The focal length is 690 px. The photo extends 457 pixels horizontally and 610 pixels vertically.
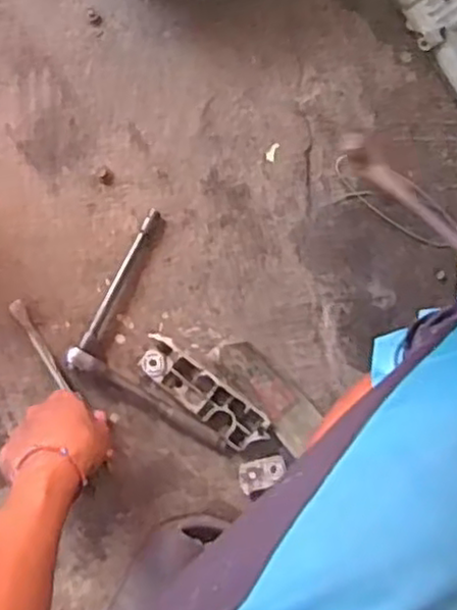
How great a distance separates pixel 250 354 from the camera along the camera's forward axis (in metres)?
0.781

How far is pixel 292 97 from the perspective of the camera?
81.0 centimetres

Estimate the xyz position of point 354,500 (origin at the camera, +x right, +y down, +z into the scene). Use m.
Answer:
(0.081, 0.122, 0.509)

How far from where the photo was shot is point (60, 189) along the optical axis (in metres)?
0.760

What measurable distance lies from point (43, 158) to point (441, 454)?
50.0cm

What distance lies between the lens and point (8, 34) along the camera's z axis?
744 mm

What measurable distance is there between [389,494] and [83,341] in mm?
357

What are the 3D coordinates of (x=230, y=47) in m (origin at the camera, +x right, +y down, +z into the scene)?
(0.002, -0.314, 0.801)

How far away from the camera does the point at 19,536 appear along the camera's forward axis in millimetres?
506

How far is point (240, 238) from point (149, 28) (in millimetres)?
275

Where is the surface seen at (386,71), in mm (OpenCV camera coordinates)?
(194, -289, 831)

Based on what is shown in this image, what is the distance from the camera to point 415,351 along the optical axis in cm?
62.0

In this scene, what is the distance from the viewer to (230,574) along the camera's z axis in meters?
0.537

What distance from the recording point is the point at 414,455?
0.513 meters

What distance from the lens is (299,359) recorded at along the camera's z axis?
0.817 metres
